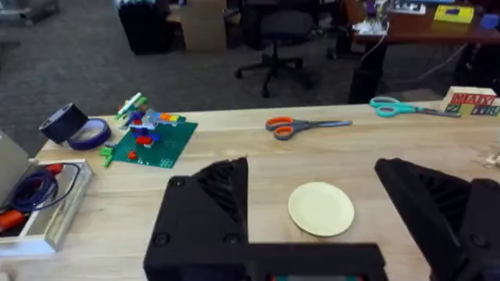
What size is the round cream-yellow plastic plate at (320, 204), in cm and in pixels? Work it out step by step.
True size ≈ 11.3 cm
Edges: (291, 194), (350, 223)
Apparent size = √((350 − 291)² + (223 − 194)²) = 66 px
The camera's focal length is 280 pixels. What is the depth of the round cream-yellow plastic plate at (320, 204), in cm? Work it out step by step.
Distance from the camera = focal length × true size ÷ apparent size = 280 × 11.3 ÷ 66 = 47.9 cm
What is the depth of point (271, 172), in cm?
58.8
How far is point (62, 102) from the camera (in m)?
2.551
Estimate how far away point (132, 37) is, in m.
3.079
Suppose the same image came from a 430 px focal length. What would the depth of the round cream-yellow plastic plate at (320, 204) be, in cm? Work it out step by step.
Distance from the camera = focal length × true size ÷ apparent size = 430 × 11.3 ÷ 66 = 73.6 cm
